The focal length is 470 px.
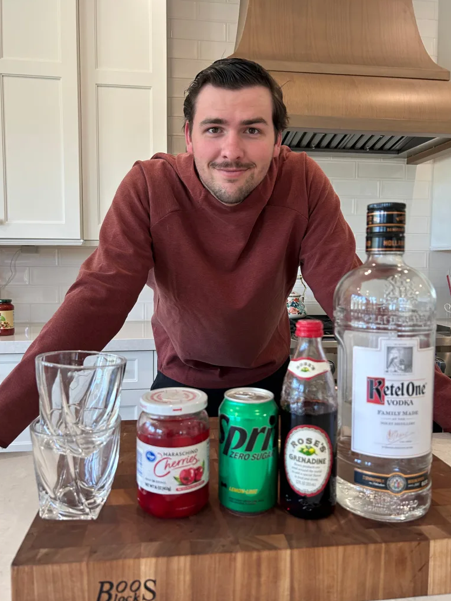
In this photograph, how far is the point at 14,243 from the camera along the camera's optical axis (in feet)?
6.69

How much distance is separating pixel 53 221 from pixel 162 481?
68.4 inches

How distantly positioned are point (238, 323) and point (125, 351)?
2.81 feet

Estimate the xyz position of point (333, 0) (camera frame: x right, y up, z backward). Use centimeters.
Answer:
(46, 126, -199)

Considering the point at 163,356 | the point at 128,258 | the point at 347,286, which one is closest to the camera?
the point at 347,286

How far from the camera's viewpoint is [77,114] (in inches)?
78.1

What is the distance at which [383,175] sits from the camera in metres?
2.50

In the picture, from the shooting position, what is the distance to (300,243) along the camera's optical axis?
1.17 m

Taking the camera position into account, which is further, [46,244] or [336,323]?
[46,244]

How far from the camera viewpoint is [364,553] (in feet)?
1.59

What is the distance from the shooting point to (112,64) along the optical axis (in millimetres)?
2012

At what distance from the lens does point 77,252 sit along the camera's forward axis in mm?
2349

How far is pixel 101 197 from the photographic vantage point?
2071 millimetres

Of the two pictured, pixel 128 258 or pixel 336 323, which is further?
pixel 128 258

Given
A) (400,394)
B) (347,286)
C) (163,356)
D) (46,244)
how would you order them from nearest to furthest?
(400,394) → (347,286) → (163,356) → (46,244)

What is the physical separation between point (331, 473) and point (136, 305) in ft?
6.47

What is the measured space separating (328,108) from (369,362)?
155 centimetres

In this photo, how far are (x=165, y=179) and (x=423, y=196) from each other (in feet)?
6.25

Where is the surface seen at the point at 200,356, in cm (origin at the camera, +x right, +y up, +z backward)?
(-6, -14, -123)

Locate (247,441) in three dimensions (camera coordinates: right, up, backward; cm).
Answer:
(2, -15, -52)

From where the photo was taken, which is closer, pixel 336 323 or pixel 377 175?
pixel 336 323

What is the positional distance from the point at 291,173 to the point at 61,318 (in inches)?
25.9

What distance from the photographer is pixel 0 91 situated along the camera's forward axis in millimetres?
1944
